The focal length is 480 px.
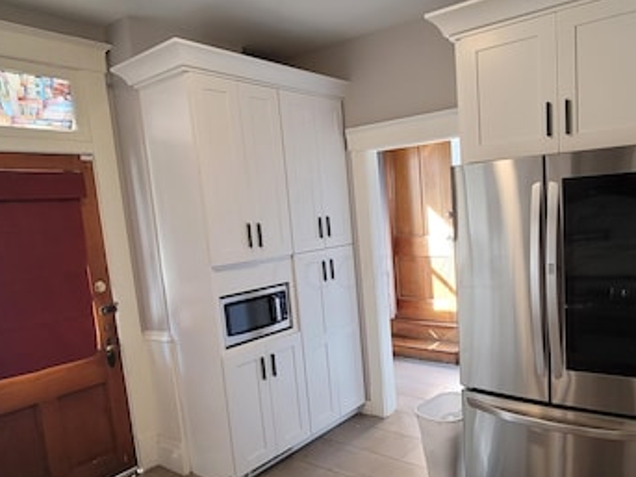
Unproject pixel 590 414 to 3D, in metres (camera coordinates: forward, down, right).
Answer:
(1.88, 0.75, 1.17)

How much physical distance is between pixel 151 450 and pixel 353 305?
167cm

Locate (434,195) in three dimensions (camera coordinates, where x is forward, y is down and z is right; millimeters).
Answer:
(5010, -443, 1257)

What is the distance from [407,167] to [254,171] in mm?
2549

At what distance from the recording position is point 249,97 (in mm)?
3073

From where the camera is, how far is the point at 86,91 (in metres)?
3.18

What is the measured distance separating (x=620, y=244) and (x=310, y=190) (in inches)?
81.4

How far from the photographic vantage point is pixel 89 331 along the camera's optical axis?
309 cm

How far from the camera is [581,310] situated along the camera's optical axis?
1892 millimetres

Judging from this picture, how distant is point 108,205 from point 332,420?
6.80 feet

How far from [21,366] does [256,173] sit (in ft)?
5.38

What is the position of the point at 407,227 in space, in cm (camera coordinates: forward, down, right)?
(526, -12, 101)

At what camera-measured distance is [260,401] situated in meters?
3.04

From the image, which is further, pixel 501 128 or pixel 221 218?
pixel 221 218

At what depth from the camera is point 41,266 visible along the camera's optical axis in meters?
2.90

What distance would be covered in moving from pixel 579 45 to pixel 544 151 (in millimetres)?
434

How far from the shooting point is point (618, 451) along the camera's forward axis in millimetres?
1787

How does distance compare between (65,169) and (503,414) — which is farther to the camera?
(65,169)

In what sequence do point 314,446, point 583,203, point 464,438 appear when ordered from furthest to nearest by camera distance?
point 314,446 > point 464,438 > point 583,203

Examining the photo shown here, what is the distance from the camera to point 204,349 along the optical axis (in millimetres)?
2950

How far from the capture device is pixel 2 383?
275 cm

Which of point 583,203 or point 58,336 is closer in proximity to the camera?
point 583,203

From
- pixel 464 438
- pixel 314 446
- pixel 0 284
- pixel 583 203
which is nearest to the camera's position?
pixel 583 203
